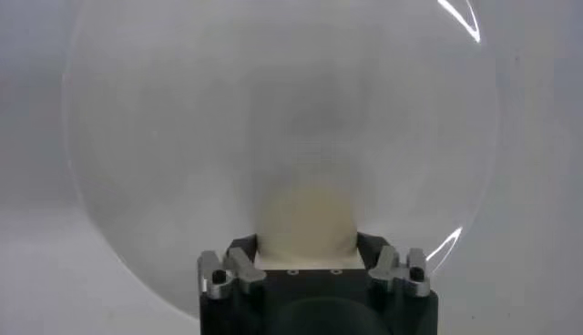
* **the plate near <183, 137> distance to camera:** 218 millimeters
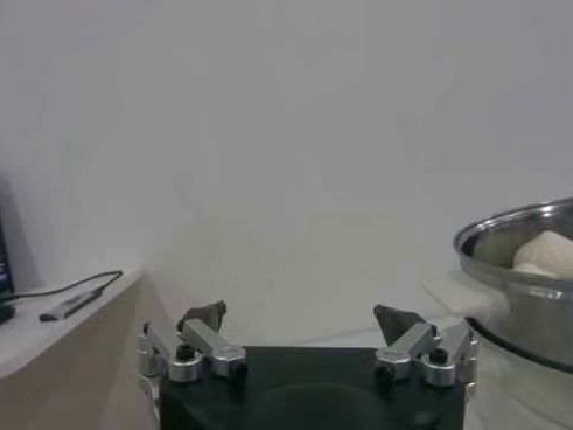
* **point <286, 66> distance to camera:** 655 millimeters
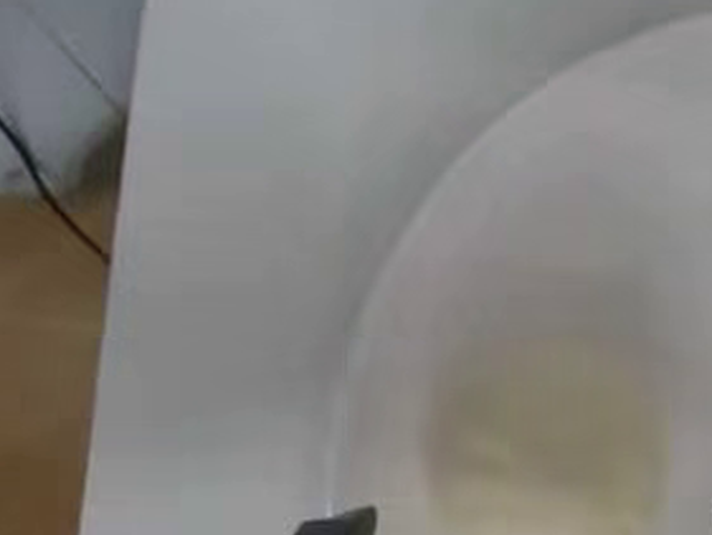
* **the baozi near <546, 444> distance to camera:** 277 millimeters
